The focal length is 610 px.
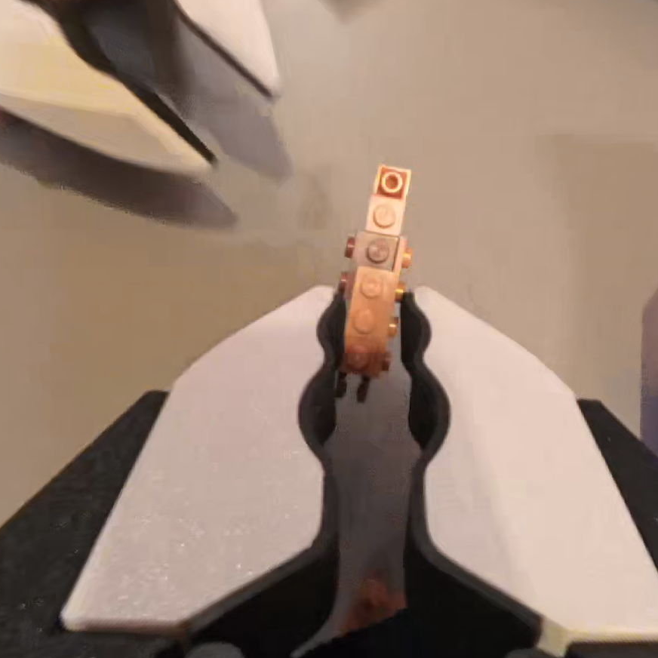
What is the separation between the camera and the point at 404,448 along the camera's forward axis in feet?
0.564

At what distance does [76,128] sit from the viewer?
0.146 m

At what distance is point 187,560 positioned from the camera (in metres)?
0.071

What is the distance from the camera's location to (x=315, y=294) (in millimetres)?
122

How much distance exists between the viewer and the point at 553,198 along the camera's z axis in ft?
0.623
